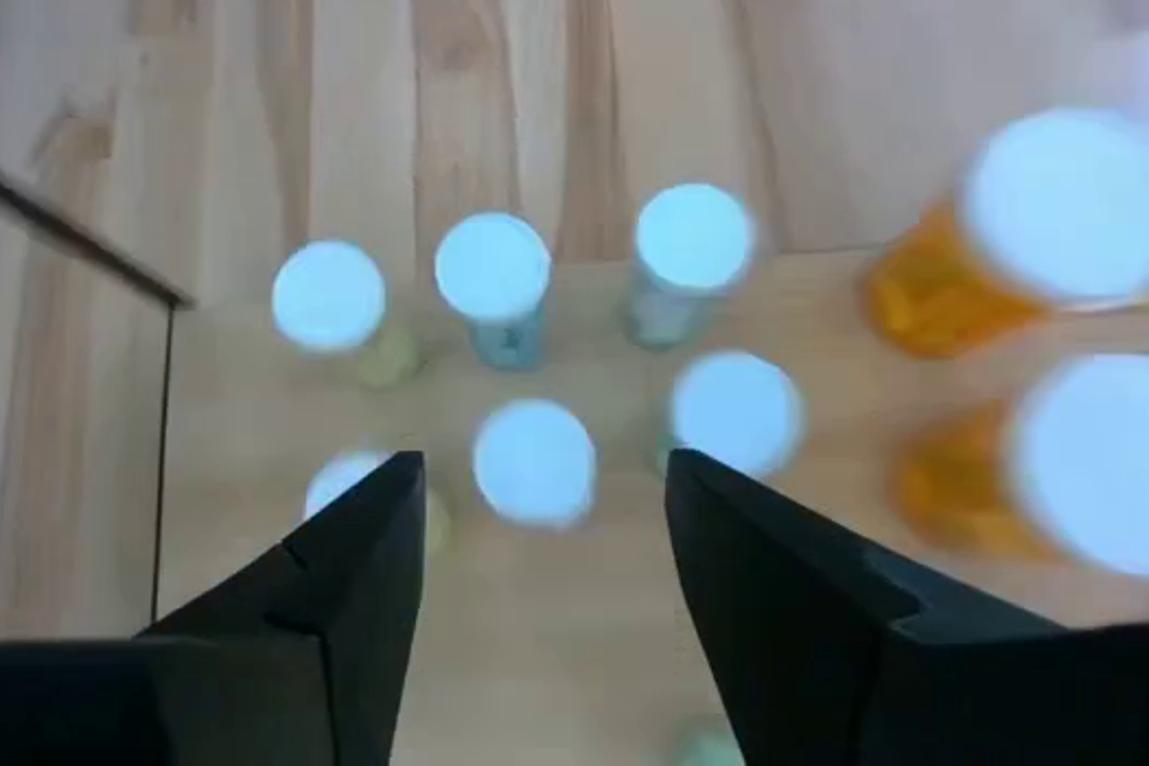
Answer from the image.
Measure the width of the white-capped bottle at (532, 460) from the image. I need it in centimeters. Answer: about 2.7 centimeters
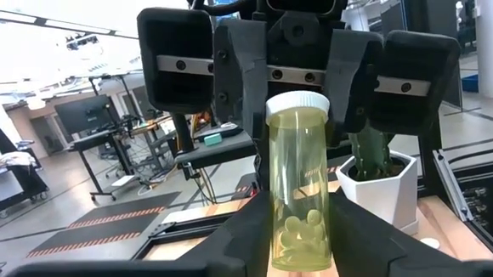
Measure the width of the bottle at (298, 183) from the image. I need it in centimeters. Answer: about 2.1 centimeters
